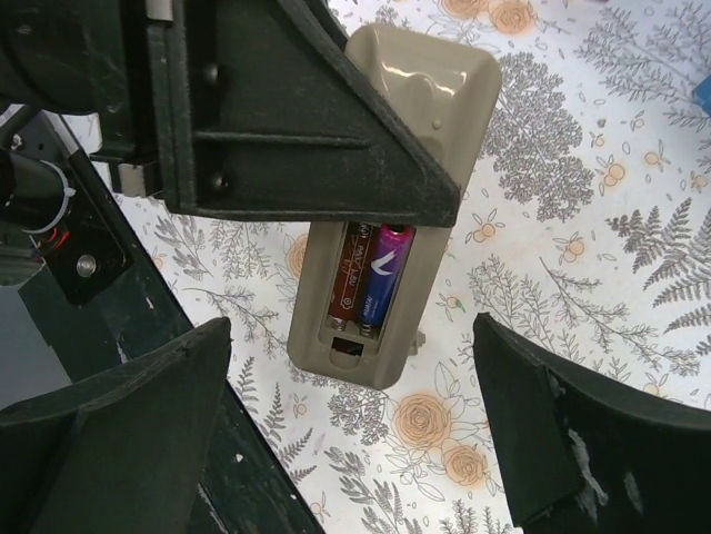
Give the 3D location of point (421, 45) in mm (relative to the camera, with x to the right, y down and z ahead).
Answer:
(19, -66, 127)

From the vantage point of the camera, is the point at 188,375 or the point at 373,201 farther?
the point at 373,201

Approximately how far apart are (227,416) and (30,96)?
0.273 meters

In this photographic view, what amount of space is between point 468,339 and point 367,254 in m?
0.184

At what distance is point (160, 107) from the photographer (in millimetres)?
113

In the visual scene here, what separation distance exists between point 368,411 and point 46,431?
0.279 meters

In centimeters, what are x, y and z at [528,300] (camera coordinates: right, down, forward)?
(12.1, 2.0, 30.6)

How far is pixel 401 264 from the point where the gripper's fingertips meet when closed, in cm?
2.8

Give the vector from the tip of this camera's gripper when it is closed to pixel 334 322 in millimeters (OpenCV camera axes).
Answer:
(-7, 0, 18)

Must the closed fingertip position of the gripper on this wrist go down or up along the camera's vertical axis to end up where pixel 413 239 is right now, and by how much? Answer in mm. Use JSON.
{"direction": "up", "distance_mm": 30}

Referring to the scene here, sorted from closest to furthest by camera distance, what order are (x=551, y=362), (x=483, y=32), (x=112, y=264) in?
(x=551, y=362) < (x=483, y=32) < (x=112, y=264)

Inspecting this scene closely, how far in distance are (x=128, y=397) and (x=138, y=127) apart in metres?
0.074

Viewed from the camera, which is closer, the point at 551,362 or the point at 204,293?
the point at 551,362

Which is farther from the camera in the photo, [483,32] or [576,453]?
[483,32]

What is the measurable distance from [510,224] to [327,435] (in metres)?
0.206

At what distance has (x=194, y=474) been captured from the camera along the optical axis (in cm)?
11.6

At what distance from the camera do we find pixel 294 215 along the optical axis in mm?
131

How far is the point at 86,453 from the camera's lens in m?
0.070

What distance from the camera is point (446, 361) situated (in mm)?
314

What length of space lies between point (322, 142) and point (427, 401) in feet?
0.780

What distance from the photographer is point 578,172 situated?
12.08 inches

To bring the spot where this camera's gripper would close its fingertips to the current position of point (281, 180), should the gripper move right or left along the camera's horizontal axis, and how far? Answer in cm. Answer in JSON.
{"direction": "left", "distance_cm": 2.1}

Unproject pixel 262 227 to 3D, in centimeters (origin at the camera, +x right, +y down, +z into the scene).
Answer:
(-7.5, -3.6, 35.4)

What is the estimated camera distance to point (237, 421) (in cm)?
34.7

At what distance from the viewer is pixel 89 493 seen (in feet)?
0.233

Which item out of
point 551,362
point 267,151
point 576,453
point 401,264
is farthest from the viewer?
point 401,264

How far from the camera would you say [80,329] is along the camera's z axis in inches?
15.04
